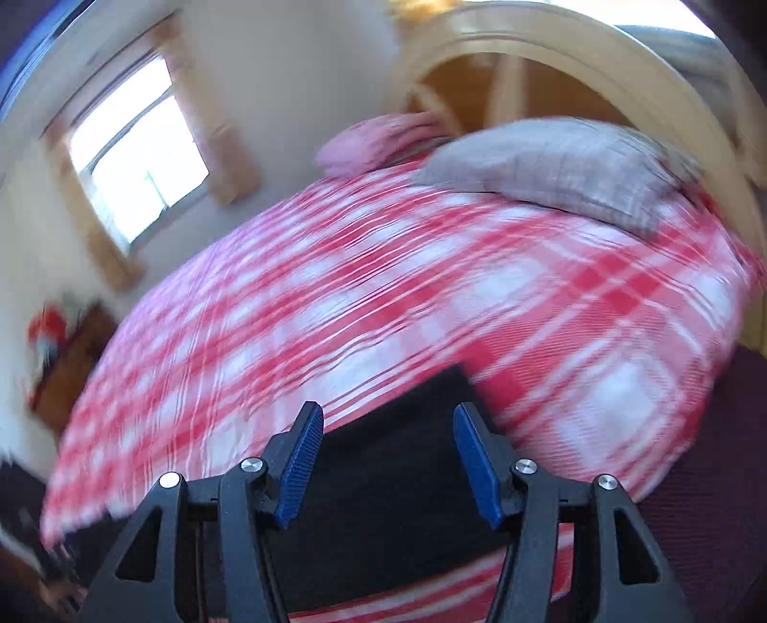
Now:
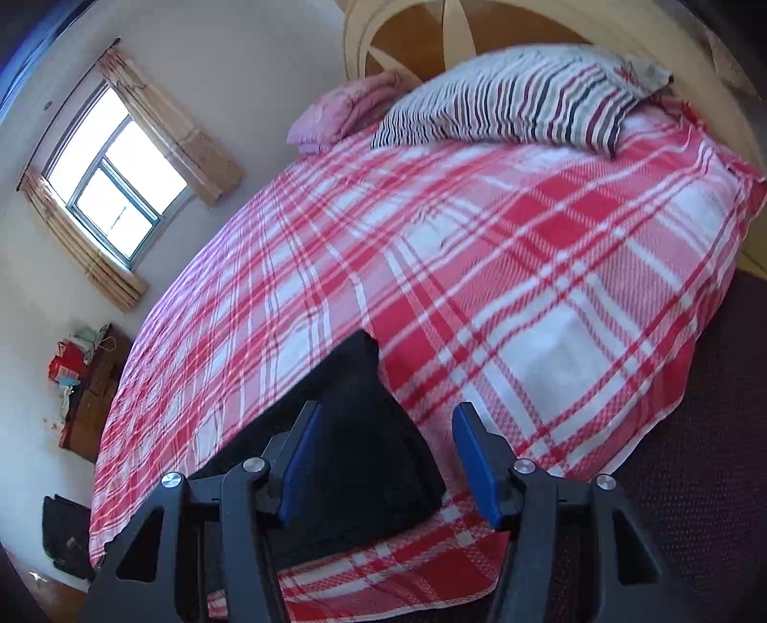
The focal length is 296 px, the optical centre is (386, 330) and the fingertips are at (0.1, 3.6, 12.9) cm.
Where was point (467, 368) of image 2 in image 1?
[556, 405]
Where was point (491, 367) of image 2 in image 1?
[577, 405]
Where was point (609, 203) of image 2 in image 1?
[650, 282]
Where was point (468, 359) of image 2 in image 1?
[555, 398]
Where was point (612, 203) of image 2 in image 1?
[653, 282]
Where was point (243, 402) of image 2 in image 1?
[280, 418]
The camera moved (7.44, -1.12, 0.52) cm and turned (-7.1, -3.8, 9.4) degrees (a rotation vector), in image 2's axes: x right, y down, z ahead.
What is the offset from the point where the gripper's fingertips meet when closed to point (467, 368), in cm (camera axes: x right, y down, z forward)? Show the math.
Match in image 1: (556, 405)
Lens distortion: too large to triangulate
Depth ≈ 14.3 cm
Right of the camera = (x − centre x) × depth ÷ focal length = (467 − 386) × 14.3 ÷ 296 = 3.9 cm
Down from the camera = (y − centre y) × depth ÷ focal length = (368 − 330) × 14.3 ÷ 296 = 1.8 cm
Offset = (right, down, depth) − fingertips = (3.9, 1.8, 14.3) − (0.1, 3.6, 12.9) = (3.8, -1.8, 1.4) cm
Between the fingers? no
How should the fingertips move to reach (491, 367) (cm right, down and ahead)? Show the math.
Match in image 1: (577, 405)
Lens distortion: too large to triangulate
Depth ≈ 13.6 cm
Right of the camera ≈ 5.1 cm
Down from the camera ≈ 1.8 cm
Offset = (right, down, depth) − fingertips = (5.1, 1.8, 13.6) − (0.1, 3.6, 12.9) = (5.0, -1.8, 0.7) cm
Between the fingers? maybe
